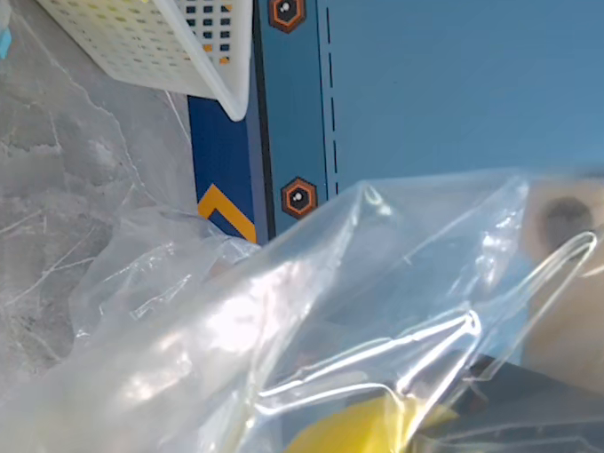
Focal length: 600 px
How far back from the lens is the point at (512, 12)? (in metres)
approximately 0.671 m

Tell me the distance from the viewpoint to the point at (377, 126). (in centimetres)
approximately 70.2 cm

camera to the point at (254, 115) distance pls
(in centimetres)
approximately 72.0 cm

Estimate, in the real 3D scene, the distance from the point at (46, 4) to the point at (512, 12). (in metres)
approximately 0.477 m

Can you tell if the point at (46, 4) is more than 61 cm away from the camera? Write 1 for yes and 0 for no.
0

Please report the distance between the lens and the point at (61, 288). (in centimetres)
approximately 38.0 cm

